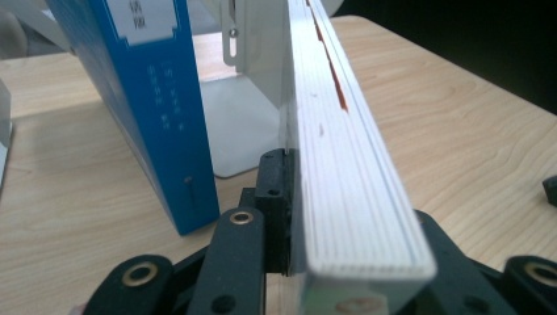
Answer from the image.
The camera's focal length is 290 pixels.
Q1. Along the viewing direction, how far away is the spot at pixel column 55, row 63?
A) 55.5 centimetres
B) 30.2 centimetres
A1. B

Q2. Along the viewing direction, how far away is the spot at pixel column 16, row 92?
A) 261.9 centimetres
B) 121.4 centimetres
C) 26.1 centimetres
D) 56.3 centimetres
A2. C

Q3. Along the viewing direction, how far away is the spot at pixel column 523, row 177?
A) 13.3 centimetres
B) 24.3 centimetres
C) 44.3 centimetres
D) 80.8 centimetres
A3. B

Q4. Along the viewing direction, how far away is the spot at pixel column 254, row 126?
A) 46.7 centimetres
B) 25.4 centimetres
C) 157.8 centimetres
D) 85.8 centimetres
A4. B

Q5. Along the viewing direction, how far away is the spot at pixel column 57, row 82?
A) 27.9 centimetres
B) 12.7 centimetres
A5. A

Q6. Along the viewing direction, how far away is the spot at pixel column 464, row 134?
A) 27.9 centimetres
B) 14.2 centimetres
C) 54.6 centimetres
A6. A

